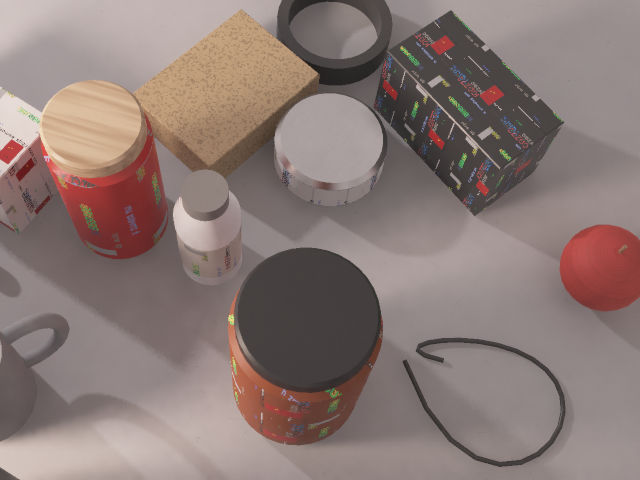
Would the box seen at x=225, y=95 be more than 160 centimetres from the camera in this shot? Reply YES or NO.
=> NO
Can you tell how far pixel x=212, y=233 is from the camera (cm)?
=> The camera is separated from pixel x=212, y=233 by 56.3 centimetres.
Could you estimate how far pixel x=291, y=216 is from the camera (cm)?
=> The z-distance from the camera to pixel x=291, y=216 is 66.4 centimetres.
